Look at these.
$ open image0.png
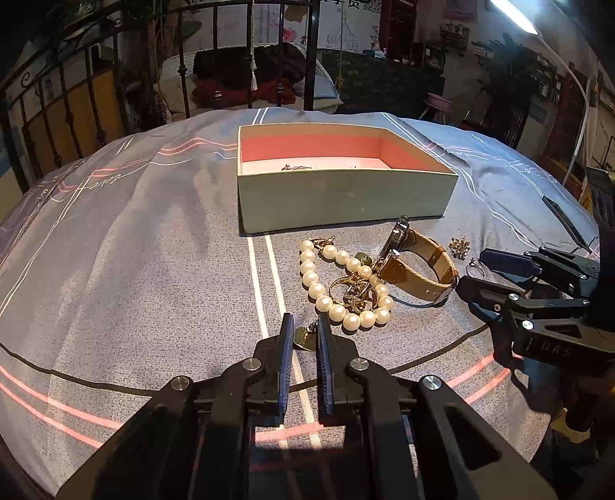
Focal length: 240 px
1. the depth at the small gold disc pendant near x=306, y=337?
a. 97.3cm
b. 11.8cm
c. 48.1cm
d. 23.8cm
b.
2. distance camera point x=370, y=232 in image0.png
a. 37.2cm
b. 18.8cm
b.
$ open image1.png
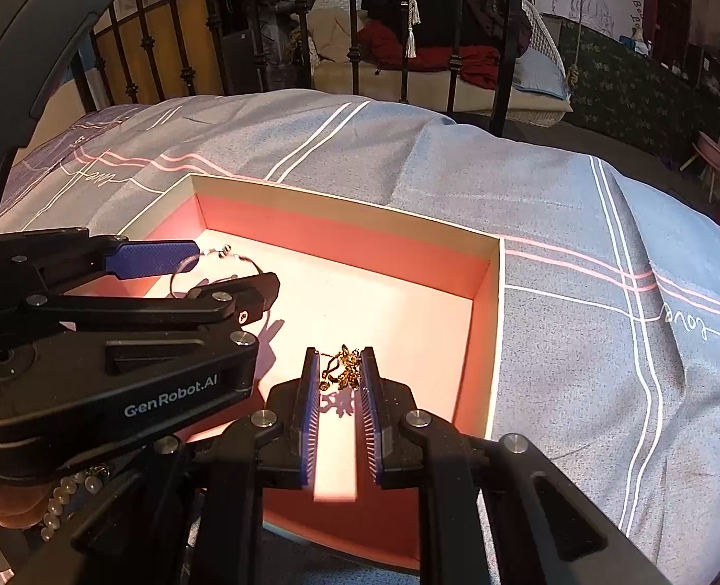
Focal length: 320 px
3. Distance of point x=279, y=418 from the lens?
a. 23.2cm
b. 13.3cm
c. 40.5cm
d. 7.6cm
d.
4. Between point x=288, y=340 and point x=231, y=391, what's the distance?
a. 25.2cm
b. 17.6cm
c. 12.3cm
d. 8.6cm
d.
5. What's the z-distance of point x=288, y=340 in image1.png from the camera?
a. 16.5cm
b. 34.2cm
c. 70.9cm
a.
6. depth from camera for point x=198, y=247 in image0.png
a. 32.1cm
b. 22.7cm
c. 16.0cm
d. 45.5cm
c.
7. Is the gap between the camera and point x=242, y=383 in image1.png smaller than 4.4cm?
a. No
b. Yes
a.
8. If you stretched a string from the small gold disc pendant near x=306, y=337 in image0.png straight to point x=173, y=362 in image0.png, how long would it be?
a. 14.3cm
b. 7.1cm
b.
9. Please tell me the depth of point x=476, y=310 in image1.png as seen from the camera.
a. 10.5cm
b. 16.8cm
b.
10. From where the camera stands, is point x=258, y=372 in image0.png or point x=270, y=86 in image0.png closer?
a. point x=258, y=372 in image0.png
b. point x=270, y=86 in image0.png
a.
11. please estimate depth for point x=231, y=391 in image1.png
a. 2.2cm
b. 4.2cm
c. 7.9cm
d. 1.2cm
c.
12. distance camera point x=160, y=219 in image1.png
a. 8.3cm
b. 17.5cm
b.
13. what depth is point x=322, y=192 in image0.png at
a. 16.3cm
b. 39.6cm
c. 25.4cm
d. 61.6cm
a.
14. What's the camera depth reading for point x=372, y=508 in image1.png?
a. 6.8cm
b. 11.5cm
b.
